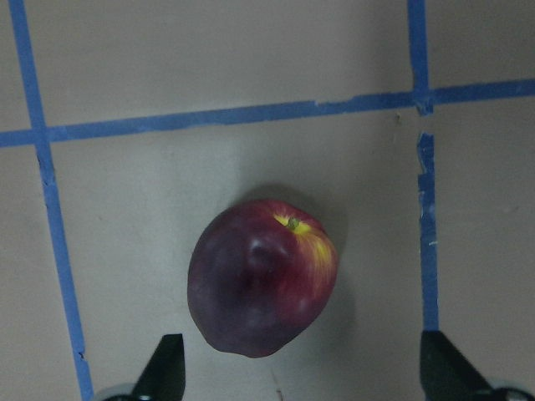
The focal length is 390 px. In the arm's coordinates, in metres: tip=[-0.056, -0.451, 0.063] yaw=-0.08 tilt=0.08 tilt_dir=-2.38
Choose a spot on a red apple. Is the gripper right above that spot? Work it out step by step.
Red apple: at (261, 288)
Going straight down, the gripper lands at: (298, 306)
Error right in the image: about -0.018 m
Error up in the image: about 0.011 m
Image right, in the arm's axes = (cos(yaw), sin(yaw)) = (cos(-0.08), sin(-0.08)) = (0.997, -0.080)
Image up, in the arm's axes = (-sin(yaw), cos(yaw)) = (0.080, 0.997)
Move = error right * image right + error up * image up = -0.018 * (0.997, -0.080) + 0.011 * (0.080, 0.997) = (-0.017, 0.012) m
New position = tip + move = (-0.056, -0.451) + (-0.017, 0.012) = (-0.073, -0.439) m
Length of the move = sqrt((-0.017)^2 + 0.012^2) = 0.021 m
Lined up (within 0.02 m)? 0.021 >= 0.02, so no
